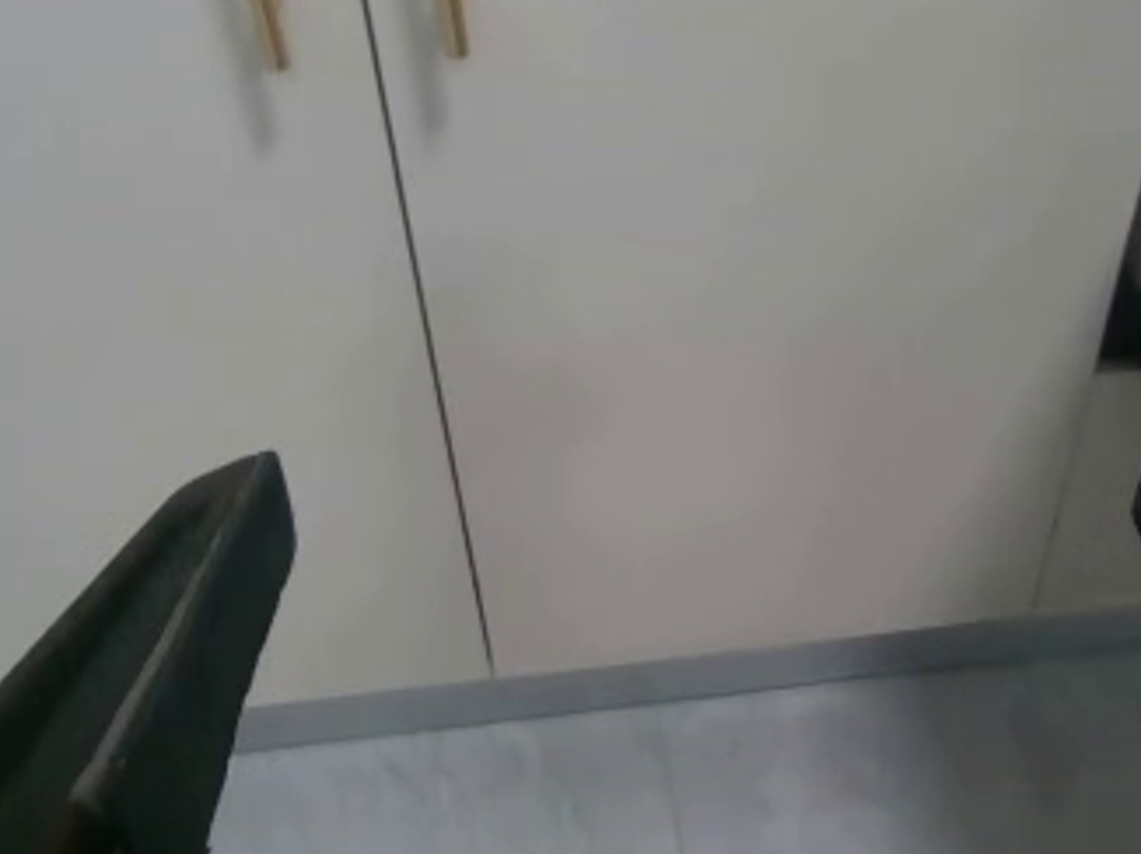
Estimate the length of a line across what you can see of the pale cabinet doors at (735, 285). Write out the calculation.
Physical span ~ 40.3 cm
Endpoints: (425, 285), (1107, 285)
Span in the image = 1107 - 425 = 682 px
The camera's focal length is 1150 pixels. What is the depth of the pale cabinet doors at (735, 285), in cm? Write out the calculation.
Depth = focal length * physical span / span in the image = 1150 * 40.3 / 682 = 68.0 cm
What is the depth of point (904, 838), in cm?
88.2
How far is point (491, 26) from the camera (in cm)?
54.1
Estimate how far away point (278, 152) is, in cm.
56.5
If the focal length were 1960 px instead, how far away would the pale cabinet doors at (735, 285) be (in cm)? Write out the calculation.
Depth = focal length * physical span / span in the image = 1960 * 40.3 / 682 = 115.8 cm
